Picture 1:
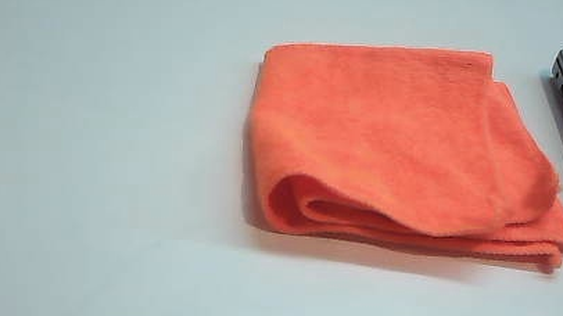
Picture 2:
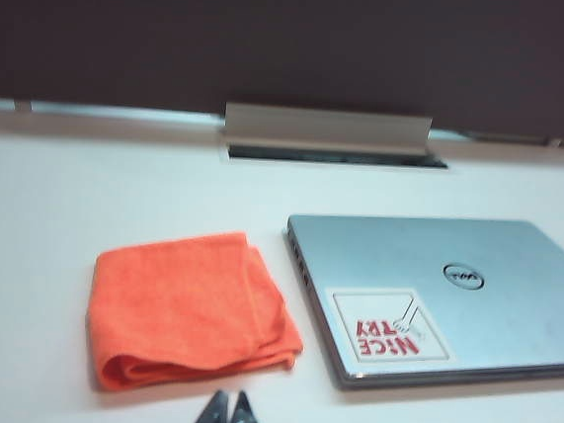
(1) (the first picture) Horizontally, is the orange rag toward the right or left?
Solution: right
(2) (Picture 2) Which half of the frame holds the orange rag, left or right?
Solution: left
